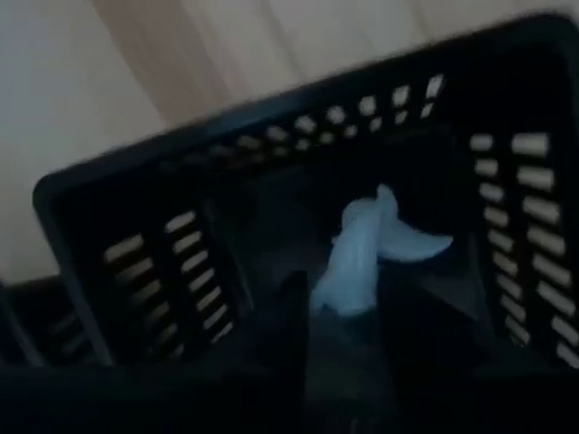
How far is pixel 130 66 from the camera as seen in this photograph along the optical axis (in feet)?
0.450

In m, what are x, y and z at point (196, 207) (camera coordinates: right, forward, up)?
(-0.031, 0.132, 0.003)

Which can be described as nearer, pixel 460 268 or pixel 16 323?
pixel 16 323

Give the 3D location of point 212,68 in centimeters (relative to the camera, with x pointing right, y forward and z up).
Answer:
(-2.5, 13.1, 4.9)

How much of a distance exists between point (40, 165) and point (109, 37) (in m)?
0.057

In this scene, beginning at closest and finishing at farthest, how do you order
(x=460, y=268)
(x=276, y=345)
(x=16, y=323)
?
(x=276, y=345) → (x=16, y=323) → (x=460, y=268)

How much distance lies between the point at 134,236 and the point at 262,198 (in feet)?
0.138

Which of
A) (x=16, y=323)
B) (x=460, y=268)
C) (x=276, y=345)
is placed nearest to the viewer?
(x=276, y=345)

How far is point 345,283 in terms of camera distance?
0.103m

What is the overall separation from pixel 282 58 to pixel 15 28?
0.329ft

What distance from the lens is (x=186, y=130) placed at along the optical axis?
0.261ft

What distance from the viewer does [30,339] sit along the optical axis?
0.102 metres

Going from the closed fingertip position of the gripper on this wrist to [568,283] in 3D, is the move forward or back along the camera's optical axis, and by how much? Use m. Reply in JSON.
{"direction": "back", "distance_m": 0.029}

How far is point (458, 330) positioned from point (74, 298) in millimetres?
85

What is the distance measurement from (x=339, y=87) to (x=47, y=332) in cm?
9.9

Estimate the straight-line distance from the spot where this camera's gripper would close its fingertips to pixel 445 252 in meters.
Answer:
0.039

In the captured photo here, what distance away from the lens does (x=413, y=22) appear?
11.4 centimetres

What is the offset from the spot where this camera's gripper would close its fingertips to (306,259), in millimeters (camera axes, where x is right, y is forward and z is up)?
(-8, 26, 4)

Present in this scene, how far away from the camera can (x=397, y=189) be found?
0.122 metres

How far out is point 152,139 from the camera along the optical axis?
0.268 feet

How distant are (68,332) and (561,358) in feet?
0.426

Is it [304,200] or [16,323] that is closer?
[16,323]

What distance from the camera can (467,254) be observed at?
122 millimetres

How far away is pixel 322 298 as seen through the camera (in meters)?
0.104

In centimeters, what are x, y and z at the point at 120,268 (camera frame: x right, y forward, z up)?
(-4.4, 10.3, -1.3)

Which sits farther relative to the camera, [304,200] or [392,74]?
[304,200]

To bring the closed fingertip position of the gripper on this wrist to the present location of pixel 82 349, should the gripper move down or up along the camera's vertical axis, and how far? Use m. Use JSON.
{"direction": "down", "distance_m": 0.019}
